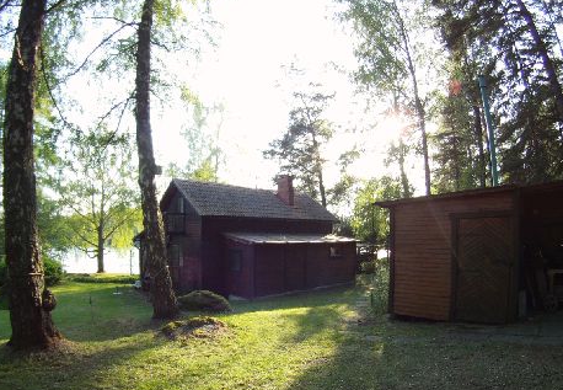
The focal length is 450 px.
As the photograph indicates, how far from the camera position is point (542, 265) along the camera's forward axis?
10779mm

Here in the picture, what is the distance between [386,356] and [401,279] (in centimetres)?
401

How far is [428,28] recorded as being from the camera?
22.5 meters

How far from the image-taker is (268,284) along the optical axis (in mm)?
20302

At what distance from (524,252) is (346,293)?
427 inches

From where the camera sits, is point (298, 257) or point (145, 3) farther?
point (298, 257)

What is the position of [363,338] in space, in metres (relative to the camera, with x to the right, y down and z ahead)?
(1.69, 3.00, 9.40)

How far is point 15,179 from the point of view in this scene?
7.61 m

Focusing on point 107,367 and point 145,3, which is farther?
point 145,3

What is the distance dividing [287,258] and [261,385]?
49.2 ft

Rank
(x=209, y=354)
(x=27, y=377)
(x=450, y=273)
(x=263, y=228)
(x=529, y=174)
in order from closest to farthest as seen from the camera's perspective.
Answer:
(x=27, y=377) → (x=209, y=354) → (x=450, y=273) → (x=529, y=174) → (x=263, y=228)

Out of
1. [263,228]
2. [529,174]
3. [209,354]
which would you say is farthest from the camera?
[263,228]

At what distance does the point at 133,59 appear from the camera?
1266cm

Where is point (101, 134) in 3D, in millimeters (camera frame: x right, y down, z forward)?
(-5162, -1718, 12653)

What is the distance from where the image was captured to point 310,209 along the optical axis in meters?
26.8

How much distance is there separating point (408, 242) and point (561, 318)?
345 cm

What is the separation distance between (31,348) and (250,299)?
40.7 ft

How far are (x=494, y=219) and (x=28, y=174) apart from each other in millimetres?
9393

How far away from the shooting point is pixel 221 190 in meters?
23.1

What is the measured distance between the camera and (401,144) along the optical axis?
84.2 ft

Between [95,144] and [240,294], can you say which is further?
[240,294]

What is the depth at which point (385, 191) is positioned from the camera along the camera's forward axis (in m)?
32.2

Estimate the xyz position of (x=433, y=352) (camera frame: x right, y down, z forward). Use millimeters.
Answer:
(2561, 2673, 7710)
